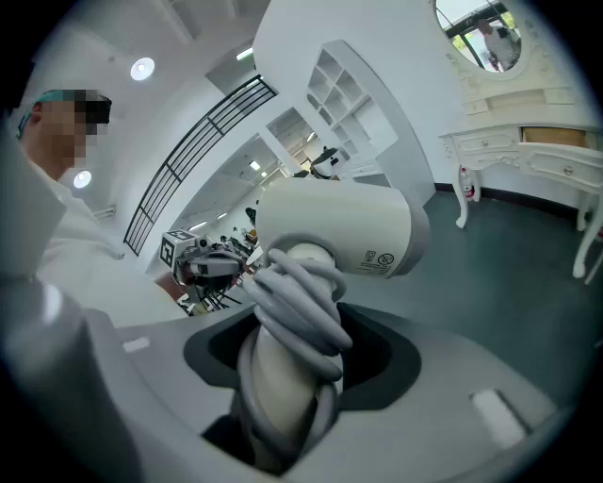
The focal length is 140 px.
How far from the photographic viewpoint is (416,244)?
0.104 meters

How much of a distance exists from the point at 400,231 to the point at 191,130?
171.31 inches

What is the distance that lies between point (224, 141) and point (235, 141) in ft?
0.841

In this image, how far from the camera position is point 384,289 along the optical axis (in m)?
1.050

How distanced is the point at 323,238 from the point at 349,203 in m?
0.035

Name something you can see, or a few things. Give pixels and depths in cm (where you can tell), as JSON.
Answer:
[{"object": "grey cord", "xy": [301, 301]}, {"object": "hair dryer", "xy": [340, 230], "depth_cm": 10.9}]

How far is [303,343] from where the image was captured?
0.073m

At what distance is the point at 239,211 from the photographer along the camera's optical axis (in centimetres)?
419.6

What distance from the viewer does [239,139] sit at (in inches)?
106.77

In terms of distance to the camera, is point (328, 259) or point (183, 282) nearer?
point (328, 259)

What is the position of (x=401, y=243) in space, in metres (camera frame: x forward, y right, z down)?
(0.105, 0.084, 0.005)

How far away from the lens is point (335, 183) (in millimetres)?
116

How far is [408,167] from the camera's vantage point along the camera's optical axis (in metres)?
1.201

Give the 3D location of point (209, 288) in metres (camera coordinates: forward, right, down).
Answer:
(0.271, -0.198, 0.110)

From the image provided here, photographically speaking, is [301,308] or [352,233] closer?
[301,308]

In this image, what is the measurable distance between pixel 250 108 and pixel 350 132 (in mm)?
2755

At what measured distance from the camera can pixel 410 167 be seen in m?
1.204

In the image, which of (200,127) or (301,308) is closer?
(301,308)
